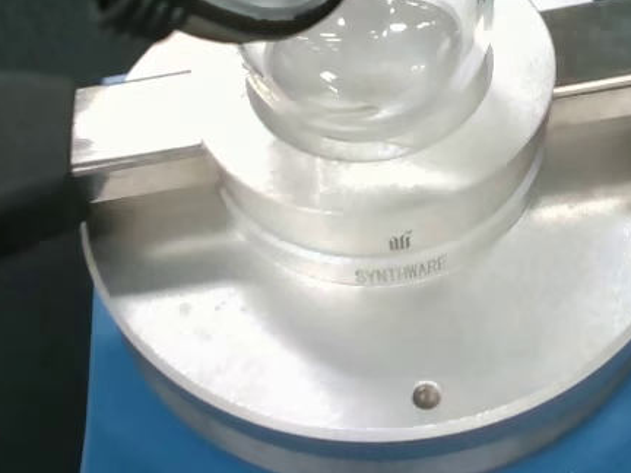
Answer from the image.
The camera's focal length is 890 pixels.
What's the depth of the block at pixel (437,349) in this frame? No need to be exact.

approx. 18 cm

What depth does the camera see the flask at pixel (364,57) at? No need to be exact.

approx. 16 cm

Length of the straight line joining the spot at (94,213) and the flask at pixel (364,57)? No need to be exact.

approx. 8 cm

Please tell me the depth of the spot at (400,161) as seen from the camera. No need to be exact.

approx. 18 cm

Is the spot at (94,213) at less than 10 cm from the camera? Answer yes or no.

no

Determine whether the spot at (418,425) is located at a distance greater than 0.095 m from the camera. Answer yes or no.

yes

